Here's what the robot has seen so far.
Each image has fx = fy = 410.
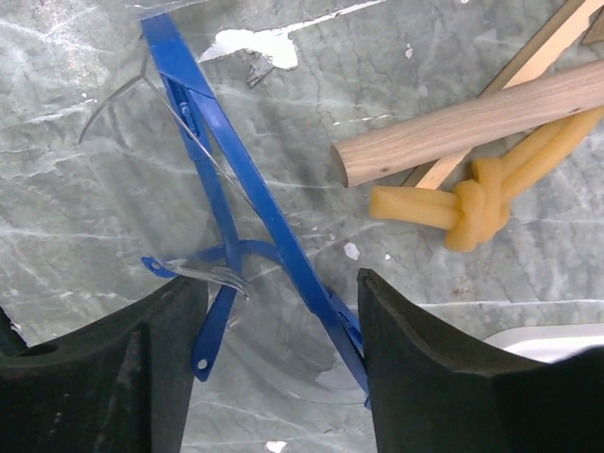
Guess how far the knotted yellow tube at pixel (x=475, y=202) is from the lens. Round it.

5 inches

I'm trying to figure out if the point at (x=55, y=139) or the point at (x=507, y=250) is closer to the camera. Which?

the point at (x=55, y=139)

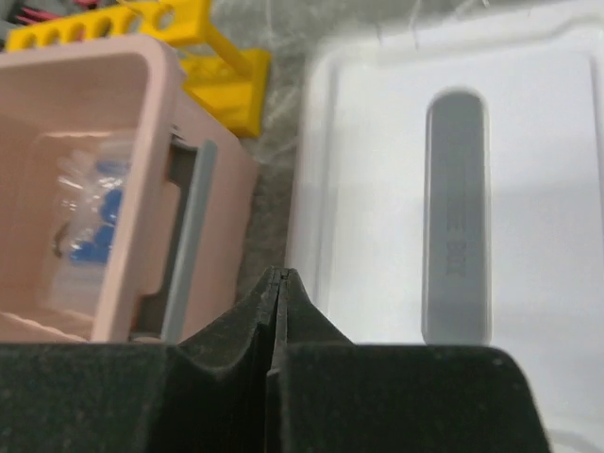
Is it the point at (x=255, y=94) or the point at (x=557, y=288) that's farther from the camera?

the point at (x=255, y=94)

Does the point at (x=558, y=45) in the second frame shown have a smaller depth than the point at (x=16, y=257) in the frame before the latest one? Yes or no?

no

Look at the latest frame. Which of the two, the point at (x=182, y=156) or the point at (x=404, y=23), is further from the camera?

the point at (x=404, y=23)

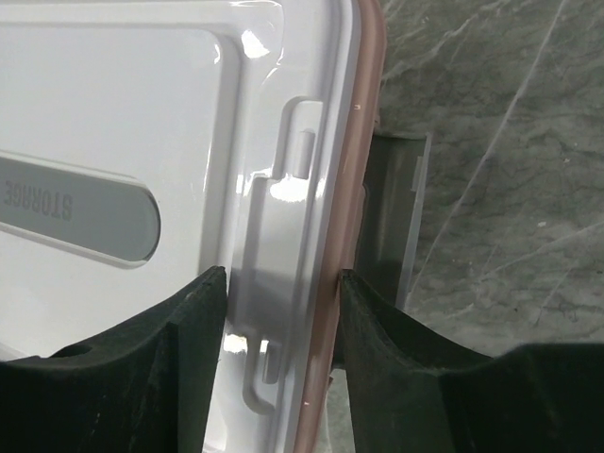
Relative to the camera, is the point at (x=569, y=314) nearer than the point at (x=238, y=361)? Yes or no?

no

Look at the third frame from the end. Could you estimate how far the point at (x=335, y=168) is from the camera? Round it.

5 inches

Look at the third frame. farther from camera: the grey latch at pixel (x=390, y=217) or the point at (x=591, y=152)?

the point at (x=591, y=152)

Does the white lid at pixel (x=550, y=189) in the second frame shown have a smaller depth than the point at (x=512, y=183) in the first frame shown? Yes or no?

no

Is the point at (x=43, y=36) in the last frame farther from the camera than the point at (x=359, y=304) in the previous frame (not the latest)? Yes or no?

no

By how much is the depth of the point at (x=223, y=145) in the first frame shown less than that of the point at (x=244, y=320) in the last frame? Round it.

1 inch

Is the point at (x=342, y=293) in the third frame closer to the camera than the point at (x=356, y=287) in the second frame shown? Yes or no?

yes

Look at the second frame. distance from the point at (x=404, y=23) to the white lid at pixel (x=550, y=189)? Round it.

7 inches

